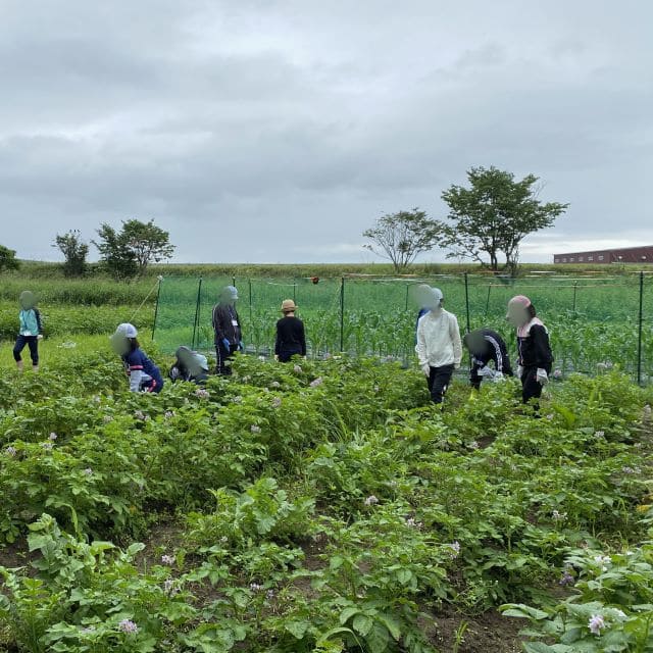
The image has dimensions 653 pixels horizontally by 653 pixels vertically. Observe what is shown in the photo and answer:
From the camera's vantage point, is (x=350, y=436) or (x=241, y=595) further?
(x=350, y=436)

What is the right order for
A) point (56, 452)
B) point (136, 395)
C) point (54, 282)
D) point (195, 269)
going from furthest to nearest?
1. point (195, 269)
2. point (54, 282)
3. point (136, 395)
4. point (56, 452)

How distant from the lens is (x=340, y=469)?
4.76m

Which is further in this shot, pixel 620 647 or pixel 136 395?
pixel 136 395

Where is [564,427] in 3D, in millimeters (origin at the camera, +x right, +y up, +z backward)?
(2321, -979, -6176)

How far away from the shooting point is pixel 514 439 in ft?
18.7

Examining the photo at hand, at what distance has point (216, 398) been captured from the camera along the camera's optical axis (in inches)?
285

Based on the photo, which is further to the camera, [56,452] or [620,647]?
[56,452]

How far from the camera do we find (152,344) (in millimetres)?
12164

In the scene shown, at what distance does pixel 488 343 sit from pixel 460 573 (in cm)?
494

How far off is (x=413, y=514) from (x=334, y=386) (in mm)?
2805

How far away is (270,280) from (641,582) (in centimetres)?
1299

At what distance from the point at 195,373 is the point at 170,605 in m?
5.11

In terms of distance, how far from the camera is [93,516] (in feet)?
13.0

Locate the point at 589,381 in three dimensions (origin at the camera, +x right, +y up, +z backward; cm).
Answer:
(315, -65, -759)

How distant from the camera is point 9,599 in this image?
315 centimetres

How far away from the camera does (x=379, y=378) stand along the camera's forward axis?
780 centimetres

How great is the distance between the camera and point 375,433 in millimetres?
5855

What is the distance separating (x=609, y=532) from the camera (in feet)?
14.6

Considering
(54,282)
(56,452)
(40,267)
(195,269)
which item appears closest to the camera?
(56,452)

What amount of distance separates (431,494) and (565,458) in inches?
48.4

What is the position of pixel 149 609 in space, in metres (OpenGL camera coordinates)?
(-0.77, -1.24, -2.77)

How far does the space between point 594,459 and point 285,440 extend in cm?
253
